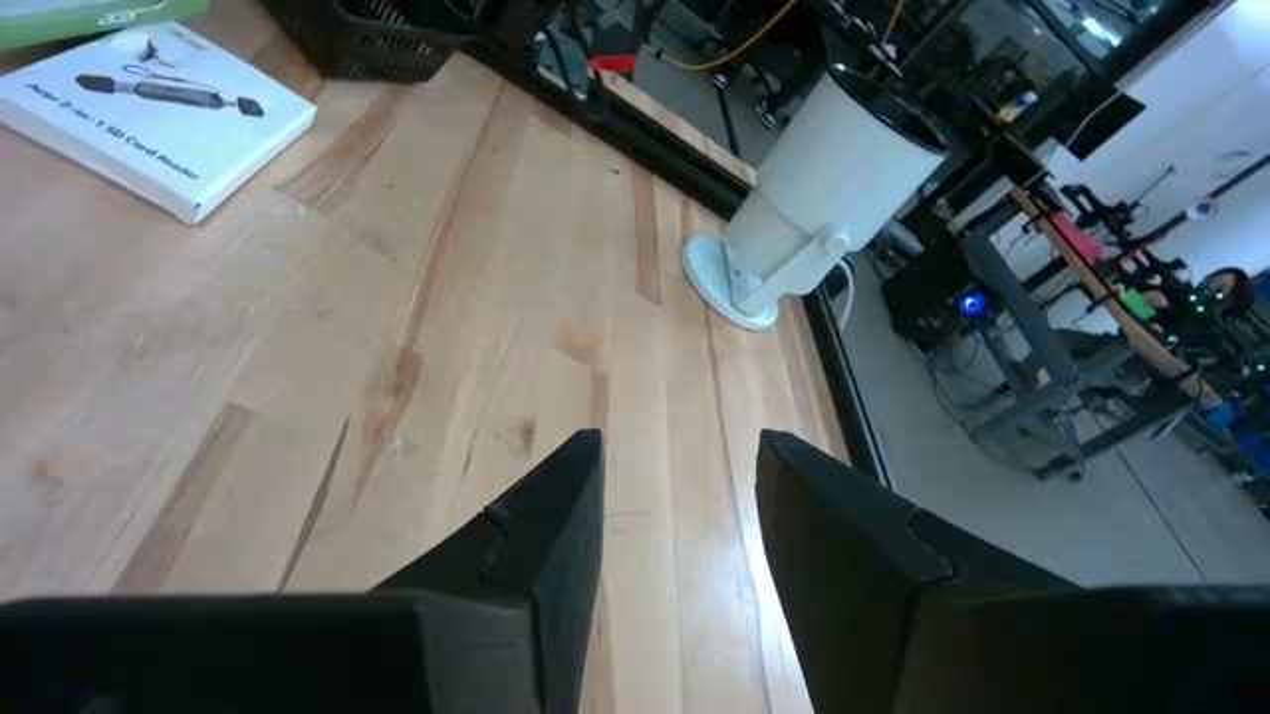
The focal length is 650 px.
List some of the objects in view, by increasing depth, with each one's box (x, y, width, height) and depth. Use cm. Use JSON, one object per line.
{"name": "wooden workbench", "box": [0, 0, 843, 714], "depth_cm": 27.4}
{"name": "white card reader box", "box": [0, 22, 316, 202], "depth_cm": 30.2}
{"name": "white cylindrical lamp", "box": [683, 65, 264, 264], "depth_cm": 44.2}
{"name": "wooden workbench", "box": [1012, 186, 210, 223], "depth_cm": 277.1}
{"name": "green package", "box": [1119, 288, 38, 33], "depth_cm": 296.7}
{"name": "office chair", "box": [712, 0, 115, 129], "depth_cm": 388.1}

